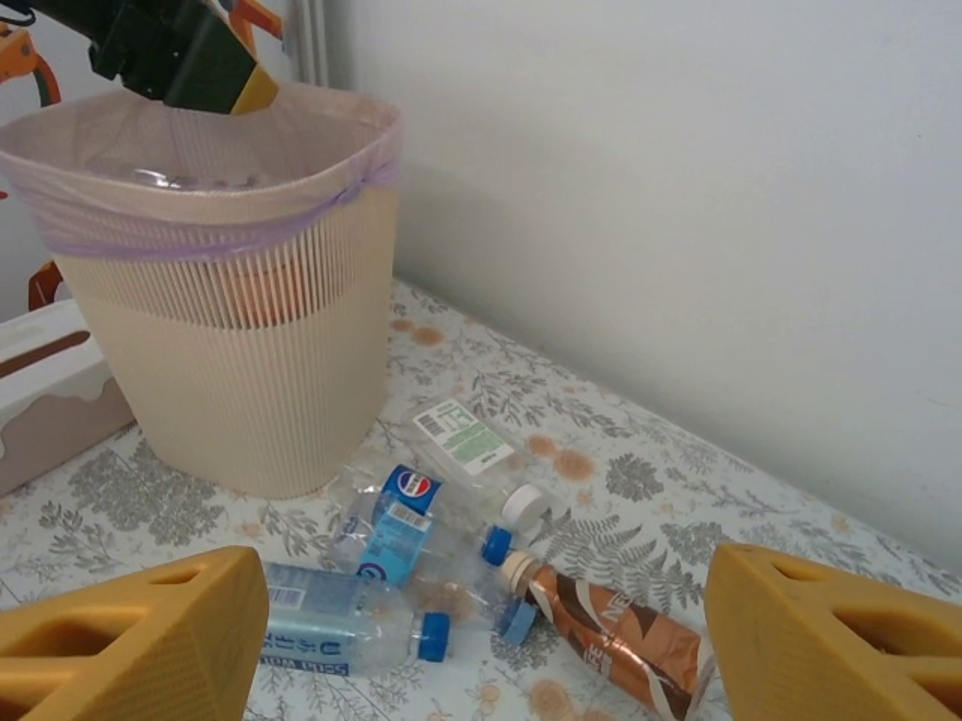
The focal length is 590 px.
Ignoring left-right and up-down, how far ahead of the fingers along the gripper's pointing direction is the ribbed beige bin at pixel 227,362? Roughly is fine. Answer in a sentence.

The ribbed beige bin at pixel 227,362 lies ahead of the gripper tips, along the gripper axis, by 33 centimeters.

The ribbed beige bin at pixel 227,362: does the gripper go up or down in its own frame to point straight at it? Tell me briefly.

Shift down.

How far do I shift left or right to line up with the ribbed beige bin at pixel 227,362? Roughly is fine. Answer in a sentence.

Taken left-right from the claw, the ribbed beige bin at pixel 227,362 is located 19 centimeters to the left.

